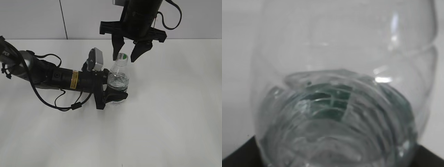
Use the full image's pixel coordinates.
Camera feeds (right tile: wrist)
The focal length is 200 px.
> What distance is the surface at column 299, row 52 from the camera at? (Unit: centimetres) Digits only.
28.7
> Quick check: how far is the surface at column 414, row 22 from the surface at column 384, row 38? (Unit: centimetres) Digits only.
8.5
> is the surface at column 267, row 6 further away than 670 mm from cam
nope
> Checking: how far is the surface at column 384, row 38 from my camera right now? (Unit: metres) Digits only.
0.325
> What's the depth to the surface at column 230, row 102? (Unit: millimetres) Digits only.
206
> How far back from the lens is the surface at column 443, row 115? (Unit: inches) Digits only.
8.1
